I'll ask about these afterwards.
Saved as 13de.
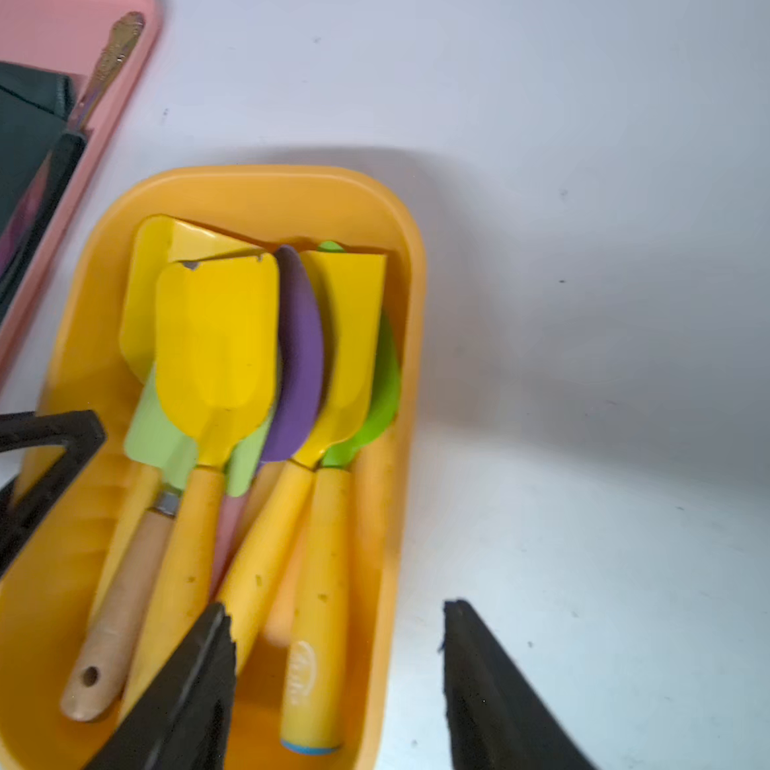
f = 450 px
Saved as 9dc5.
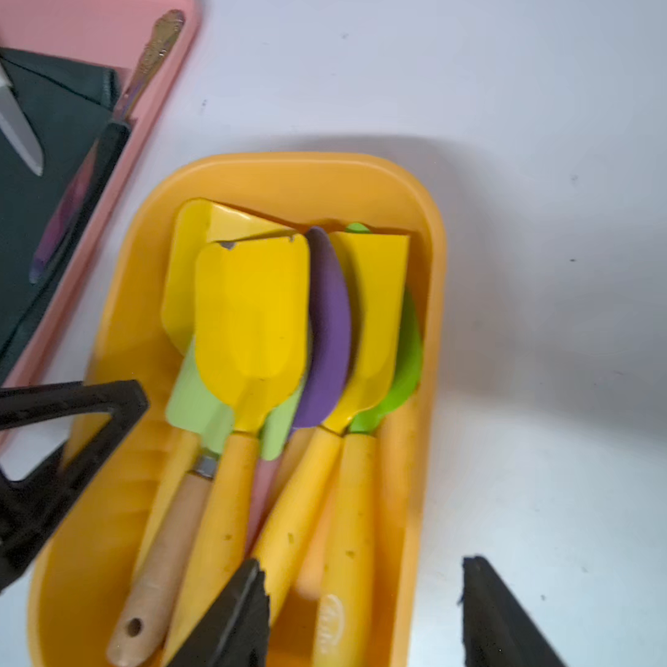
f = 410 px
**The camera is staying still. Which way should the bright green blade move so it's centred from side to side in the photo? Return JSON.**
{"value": "right"}

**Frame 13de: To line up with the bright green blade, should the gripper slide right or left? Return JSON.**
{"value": "left"}

